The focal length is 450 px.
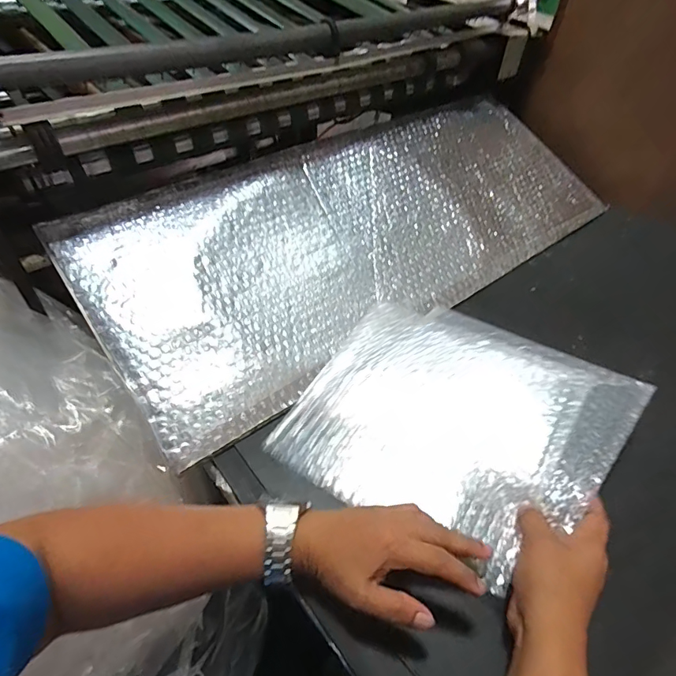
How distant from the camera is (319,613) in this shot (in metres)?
0.360

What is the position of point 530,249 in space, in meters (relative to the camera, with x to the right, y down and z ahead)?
(0.299, -0.137, 0.694)

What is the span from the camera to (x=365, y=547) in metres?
0.336

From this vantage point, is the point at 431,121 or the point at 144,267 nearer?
the point at 144,267

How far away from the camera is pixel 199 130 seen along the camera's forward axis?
0.575m

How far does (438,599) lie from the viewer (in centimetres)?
36.3

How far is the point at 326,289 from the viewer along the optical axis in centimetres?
56.8

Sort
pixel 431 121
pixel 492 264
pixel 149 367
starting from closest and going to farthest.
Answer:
pixel 149 367 → pixel 492 264 → pixel 431 121

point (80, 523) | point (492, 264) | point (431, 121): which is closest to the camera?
point (80, 523)

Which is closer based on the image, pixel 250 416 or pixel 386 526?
pixel 386 526

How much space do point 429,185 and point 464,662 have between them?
23.56 inches

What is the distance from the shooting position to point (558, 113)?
79.9 centimetres

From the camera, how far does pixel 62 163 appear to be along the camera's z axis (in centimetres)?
49.1

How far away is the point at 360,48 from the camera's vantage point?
2.092ft

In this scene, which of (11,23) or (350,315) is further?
(11,23)

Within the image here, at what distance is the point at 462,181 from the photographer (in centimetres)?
71.6

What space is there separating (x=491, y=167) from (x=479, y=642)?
26.69 inches

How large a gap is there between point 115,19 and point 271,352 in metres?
0.712

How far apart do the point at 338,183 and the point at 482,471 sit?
44.5 centimetres

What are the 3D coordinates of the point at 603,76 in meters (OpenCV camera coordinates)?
(0.441, -0.433, 0.742)

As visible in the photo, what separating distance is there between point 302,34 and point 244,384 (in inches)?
17.78

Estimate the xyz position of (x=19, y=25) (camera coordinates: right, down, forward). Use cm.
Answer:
(-51.3, -50.3, 71.5)

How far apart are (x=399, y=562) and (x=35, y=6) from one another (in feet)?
3.056
